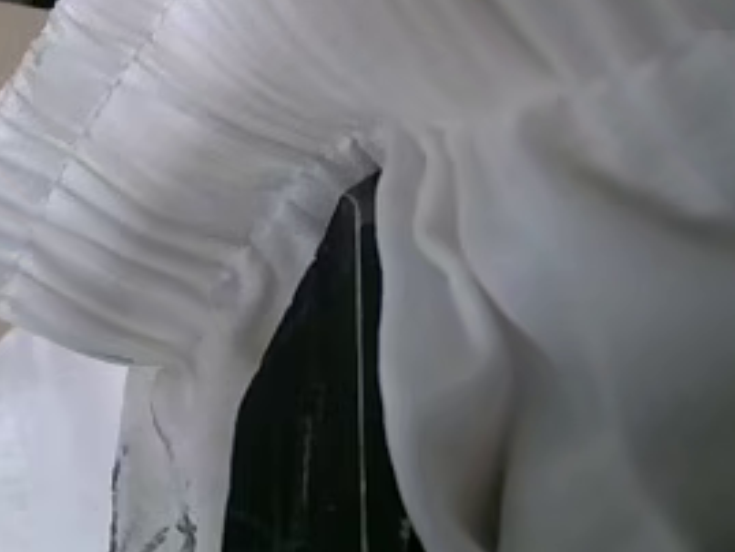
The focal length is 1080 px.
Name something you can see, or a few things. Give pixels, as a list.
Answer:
- thin wire (359, 353)

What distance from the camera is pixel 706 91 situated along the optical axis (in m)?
0.093

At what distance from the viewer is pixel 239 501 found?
70 mm

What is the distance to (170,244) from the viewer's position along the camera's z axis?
10.9 centimetres

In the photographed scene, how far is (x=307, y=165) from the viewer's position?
99mm

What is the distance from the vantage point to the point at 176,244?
10.9 centimetres

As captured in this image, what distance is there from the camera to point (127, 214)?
11.0cm

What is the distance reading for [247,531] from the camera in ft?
0.227

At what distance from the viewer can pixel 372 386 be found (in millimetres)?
72
